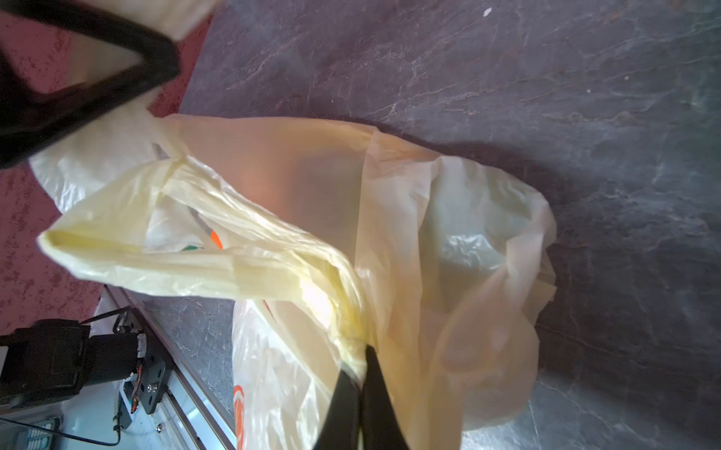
Question: Between the point at column 171, row 363 and the point at column 335, row 410, what's the distance in cm?
Answer: 42.4

Question: is the point at column 335, row 410 closer than 3.4 centimeters to the camera
Answer yes or no.
Answer: no

Question: Of the point at column 590, row 178 and the point at column 368, row 42, which sits deeper in the scene?
Answer: point at column 368, row 42

